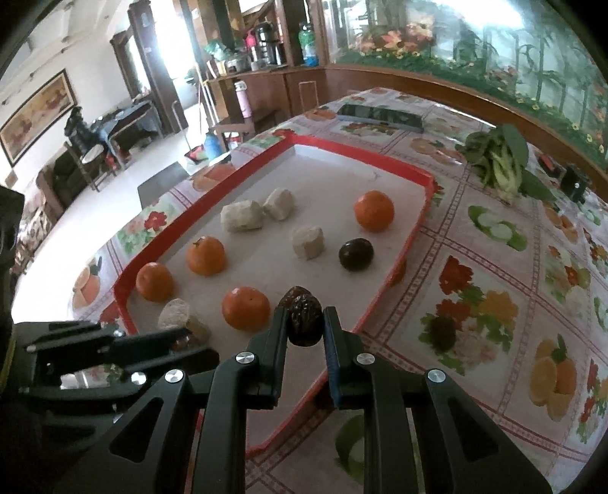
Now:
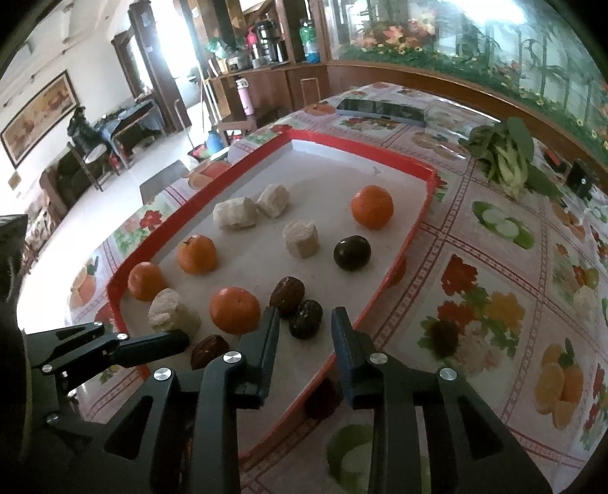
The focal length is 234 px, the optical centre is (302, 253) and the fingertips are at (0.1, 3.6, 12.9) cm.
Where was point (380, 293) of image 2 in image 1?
[383, 291]
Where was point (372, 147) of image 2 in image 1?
[372, 153]
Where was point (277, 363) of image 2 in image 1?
[287, 362]
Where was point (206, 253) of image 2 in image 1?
[216, 254]
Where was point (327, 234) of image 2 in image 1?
[331, 236]
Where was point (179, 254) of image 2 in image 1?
[188, 255]
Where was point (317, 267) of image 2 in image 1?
[322, 268]
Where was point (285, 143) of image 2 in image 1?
[288, 147]
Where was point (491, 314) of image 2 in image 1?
[486, 312]
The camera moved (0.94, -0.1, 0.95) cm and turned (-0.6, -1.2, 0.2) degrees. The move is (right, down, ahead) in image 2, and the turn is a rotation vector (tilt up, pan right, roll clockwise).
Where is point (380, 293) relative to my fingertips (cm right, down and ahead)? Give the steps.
Same point in image 1: (383, 291)
Lens distortion: small
Corrected for the turn = (383, 291) rotated by (0.6, 1.2, -0.2) degrees = (389, 288)
Parallax in x = 389 − 380 = 9 px, too small to triangulate
Estimated depth ≈ 13.1 cm
Right of the camera ≈ 4.6 cm
Down from the camera ≈ 2.3 cm
Offset = (right, down, depth) − fingertips = (4.6, 2.3, 13.1) − (0.1, 3.6, 12.9) = (4.5, -1.3, 0.2) cm
Is that point where the fingertips would close? maybe
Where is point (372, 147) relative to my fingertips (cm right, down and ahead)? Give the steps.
Same point in image 1: (372, 153)
Lens distortion: too large to triangulate
Estimated depth ≈ 22.6 cm
Right of the camera ≈ 7.5 cm
Down from the camera ≈ -11.4 cm
Offset = (right, down, depth) − fingertips = (7.5, -11.4, 22.6) − (0.1, 3.6, 12.9) = (7.4, -15.0, 9.7) cm
Is that point where the fingertips would close? no
